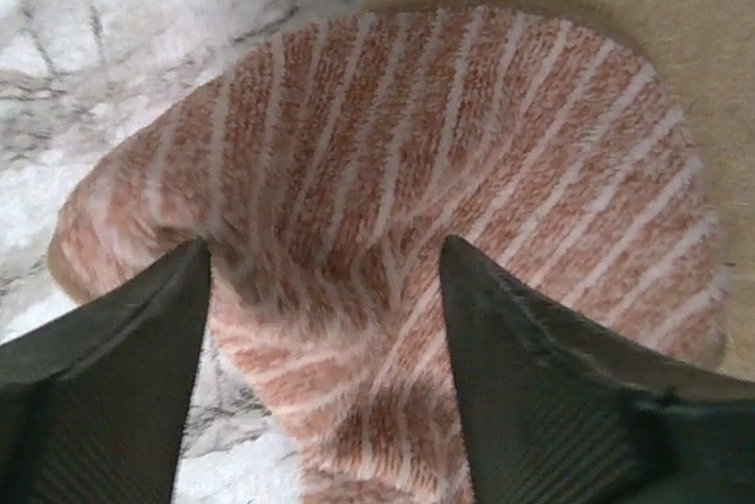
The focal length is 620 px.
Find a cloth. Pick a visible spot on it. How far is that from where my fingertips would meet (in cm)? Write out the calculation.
Where the fingertips would meet: pixel (310, 256), depth ≈ 14.9 cm
Cloth: pixel (368, 137), depth ≈ 18.7 cm
Forward = object depth − fingertip depth = 18.7 − 14.9 = 3.8 cm
Right of the fingertips ≈ 1.6 cm
Down from the fingertips ≈ -3.1 cm
Distance = √(forward² + right² + down²) = √(3.8² + 1.6² + (-3.1)²) = 5.2 cm
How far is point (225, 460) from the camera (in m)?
0.248
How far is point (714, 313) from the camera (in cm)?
17.2
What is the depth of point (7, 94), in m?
0.284
